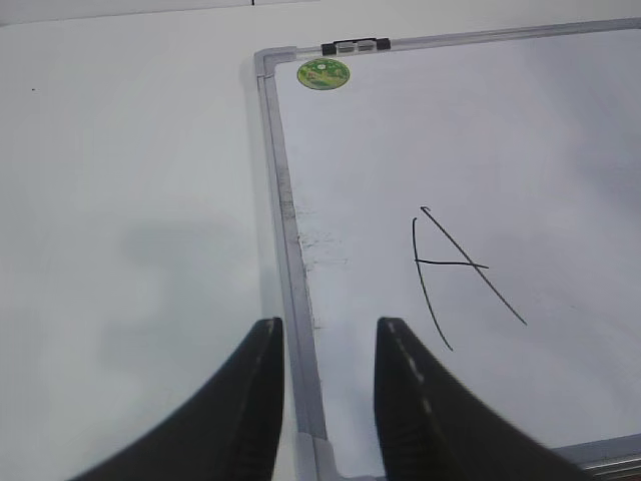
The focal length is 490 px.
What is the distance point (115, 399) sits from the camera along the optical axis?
0.31 meters

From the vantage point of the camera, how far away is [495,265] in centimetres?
36.9

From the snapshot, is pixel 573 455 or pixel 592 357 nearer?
pixel 573 455

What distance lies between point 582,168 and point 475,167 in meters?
0.09

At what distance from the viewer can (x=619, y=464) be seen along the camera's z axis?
28.3cm

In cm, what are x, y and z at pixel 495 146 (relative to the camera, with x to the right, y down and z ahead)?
(15.7, -7.0, 44.6)

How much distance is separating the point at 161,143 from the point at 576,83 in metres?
0.41

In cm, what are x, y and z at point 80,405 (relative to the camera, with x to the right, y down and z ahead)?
(-14.8, 11.2, 30.7)

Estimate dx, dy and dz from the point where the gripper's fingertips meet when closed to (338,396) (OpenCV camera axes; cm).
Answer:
(0.8, 7.2, 19.0)

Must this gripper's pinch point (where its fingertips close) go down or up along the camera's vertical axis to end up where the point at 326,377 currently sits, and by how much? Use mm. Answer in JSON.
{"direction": "down", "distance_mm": 63}

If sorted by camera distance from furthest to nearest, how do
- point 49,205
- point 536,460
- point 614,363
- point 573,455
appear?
point 49,205 > point 614,363 > point 573,455 > point 536,460

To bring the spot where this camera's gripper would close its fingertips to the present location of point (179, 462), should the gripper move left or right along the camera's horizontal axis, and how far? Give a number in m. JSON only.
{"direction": "left", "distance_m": 0.021}

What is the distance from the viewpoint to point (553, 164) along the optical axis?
43.2 cm

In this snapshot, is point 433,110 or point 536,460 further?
point 433,110

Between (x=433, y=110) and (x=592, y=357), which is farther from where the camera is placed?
(x=433, y=110)

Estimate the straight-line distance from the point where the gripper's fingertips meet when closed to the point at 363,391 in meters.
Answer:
0.20

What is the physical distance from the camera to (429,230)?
38.8 centimetres

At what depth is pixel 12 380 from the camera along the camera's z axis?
316 mm

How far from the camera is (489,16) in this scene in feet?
1.91

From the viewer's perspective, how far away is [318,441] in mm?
293

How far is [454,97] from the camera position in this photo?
490mm

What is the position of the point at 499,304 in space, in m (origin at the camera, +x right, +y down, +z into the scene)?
(0.126, 0.056, 0.349)

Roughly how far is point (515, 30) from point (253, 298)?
1.422ft

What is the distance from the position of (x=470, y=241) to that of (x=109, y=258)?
0.903 feet

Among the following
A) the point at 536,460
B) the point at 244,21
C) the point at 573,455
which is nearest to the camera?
the point at 536,460

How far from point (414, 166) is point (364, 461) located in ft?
0.80

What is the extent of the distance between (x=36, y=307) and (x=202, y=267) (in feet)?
0.38
